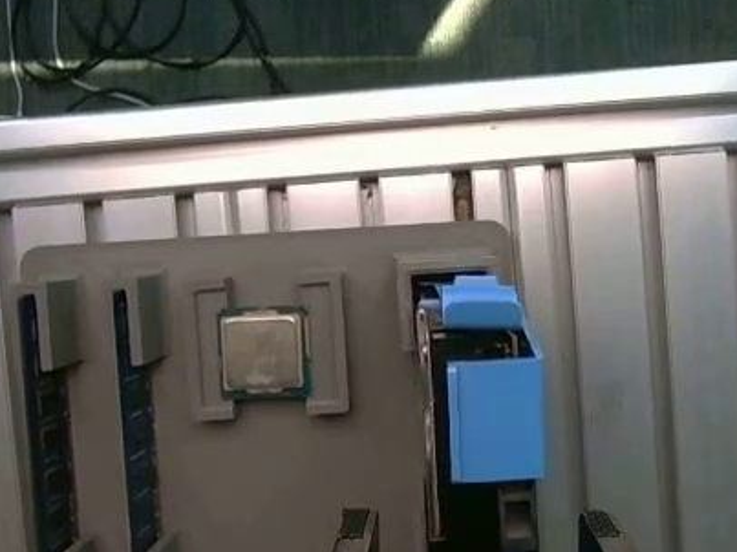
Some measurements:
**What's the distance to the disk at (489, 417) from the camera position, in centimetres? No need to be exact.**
It's roughly 15 centimetres from the lens.

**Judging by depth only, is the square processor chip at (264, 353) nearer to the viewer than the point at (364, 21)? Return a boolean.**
true

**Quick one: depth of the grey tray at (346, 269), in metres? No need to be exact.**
About 0.31 metres.

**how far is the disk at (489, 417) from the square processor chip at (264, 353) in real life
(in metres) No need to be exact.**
Somewhere around 0.16 metres.

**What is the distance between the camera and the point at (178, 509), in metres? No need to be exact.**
0.32 metres or so.

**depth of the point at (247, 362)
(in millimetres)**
Close to 300 millimetres.

